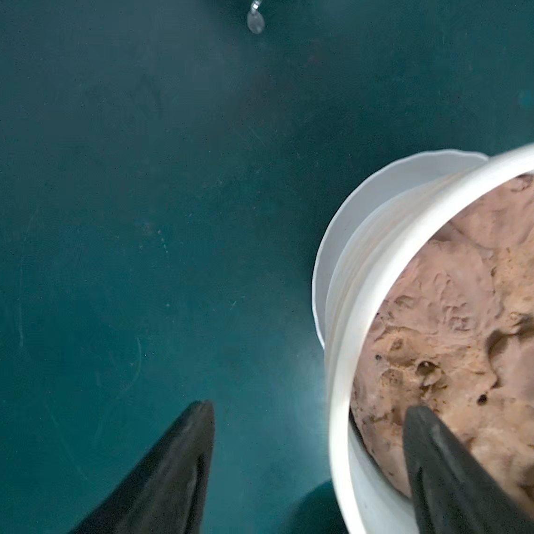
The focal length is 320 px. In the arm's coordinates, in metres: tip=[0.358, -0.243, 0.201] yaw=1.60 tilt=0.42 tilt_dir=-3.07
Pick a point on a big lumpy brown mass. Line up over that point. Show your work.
Big lumpy brown mass: at (520, 335)
Where the gripper would land: (315, 296)
Offset right in the picture ≈ 0.108 m
Offset up in the picture ≈ 0.004 m
Picture right, in the arm's axes = (cos(yaw), sin(yaw)) = (cos(1.60), sin(1.60)) = (-0.029, 1.000)
Picture up, in the arm's axes = (-sin(yaw), cos(yaw)) = (-1.000, -0.029)
Move = offset right · picture right + offset up · picture up = 0.108 · (-0.029, 1.000) + 0.004 · (-1.000, -0.029) = (-0.007, 0.108) m
Goal = tip + move = (0.358, -0.243) + (-0.007, 0.108) = (0.351, -0.135) m
Distance to move = √((-0.007)² + 0.108²) = 0.108 m
Lined up before the move (within 0.02 m)? 0.108 ≥ 0.02, so no
